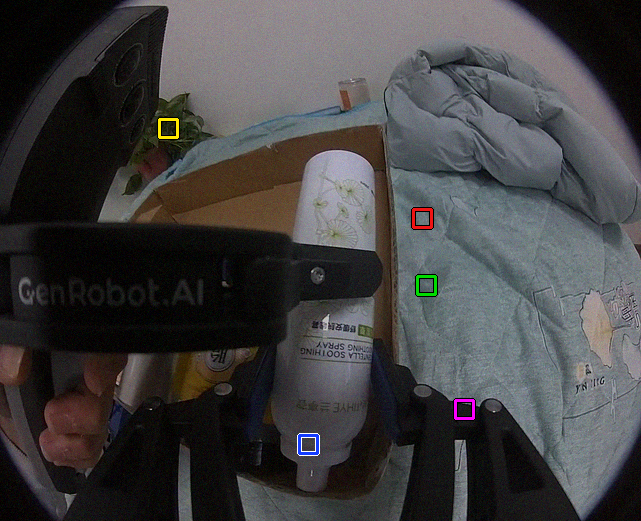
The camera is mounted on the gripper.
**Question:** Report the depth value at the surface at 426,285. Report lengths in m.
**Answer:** around 0.201 m

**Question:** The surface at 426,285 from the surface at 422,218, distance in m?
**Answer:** around 0.106 m

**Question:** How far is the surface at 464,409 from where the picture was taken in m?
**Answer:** around 0.067 m

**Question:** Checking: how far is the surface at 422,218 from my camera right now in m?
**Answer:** around 0.269 m

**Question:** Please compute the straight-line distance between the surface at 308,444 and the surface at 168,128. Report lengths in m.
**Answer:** around 0.980 m

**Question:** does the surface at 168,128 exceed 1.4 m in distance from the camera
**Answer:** no

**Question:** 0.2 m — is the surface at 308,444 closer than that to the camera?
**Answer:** yes

